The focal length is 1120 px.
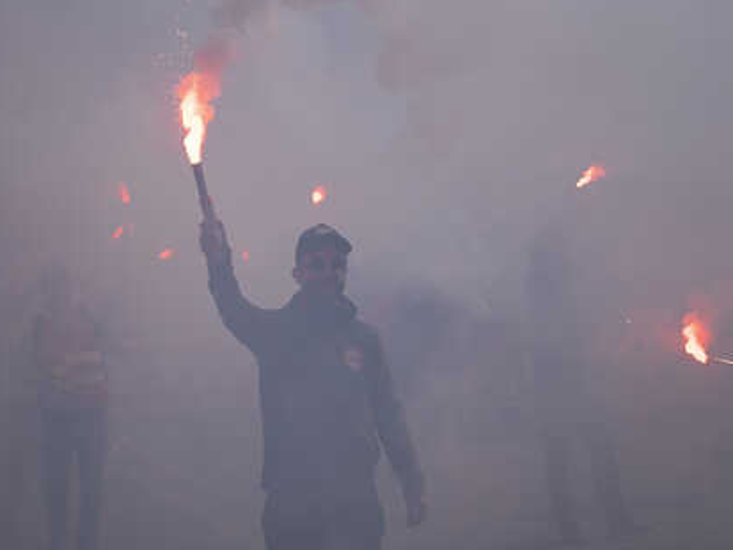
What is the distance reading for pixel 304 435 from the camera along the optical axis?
3.99 meters

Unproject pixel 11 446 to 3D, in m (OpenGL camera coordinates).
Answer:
(-2.90, -1.40, -8.94)

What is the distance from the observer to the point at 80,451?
23.7 feet

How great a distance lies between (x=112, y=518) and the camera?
30.7 feet

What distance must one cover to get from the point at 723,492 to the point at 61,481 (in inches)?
214

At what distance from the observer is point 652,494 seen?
9541 mm

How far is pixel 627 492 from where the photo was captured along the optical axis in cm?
970

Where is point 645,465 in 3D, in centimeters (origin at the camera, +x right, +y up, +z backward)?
(274, -190, -1109)

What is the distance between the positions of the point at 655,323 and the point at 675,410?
384 cm

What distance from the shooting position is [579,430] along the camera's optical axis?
8.06 meters

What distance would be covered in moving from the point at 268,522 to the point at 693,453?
8618 mm

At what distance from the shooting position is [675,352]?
50.7 ft

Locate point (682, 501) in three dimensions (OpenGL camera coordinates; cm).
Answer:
(255, -184, -909)

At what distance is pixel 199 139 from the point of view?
4951 mm

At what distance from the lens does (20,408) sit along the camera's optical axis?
849 centimetres

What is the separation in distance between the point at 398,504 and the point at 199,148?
18.2 ft
